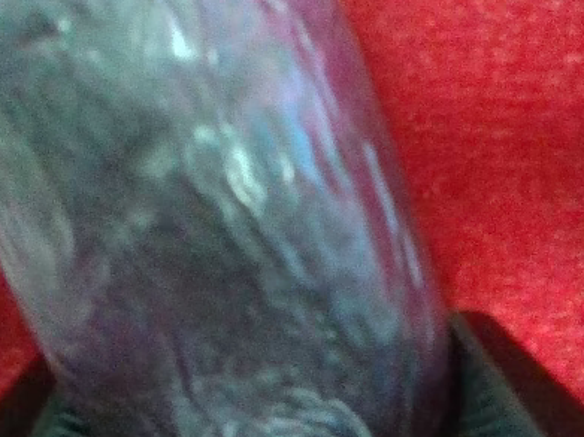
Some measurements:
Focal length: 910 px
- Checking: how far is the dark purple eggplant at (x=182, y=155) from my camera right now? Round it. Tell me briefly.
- About 9cm.
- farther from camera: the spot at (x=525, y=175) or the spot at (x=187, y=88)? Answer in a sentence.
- The spot at (x=525, y=175) is deeper.
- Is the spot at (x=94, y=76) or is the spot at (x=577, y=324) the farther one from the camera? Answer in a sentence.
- That's the spot at (x=577, y=324).
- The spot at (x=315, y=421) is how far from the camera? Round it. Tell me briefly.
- 10cm or so.
